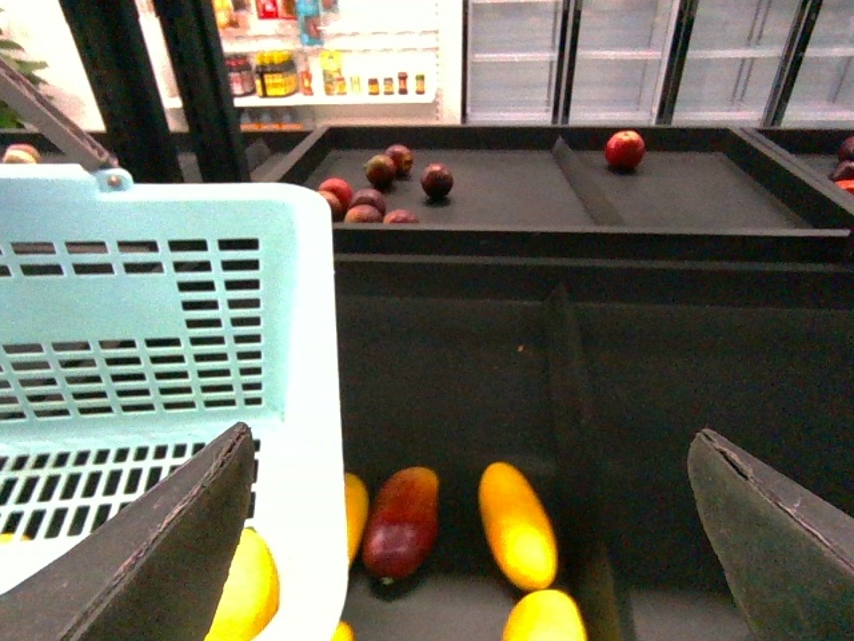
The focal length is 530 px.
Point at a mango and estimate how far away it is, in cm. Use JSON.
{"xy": [519, 525], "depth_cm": 48.1}
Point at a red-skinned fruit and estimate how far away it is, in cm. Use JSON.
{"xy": [402, 522], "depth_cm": 47.2}
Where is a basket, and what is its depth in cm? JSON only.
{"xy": [162, 241], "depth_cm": 32.9}
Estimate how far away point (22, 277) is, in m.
0.329
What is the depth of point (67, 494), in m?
0.375
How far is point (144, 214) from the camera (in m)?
0.319
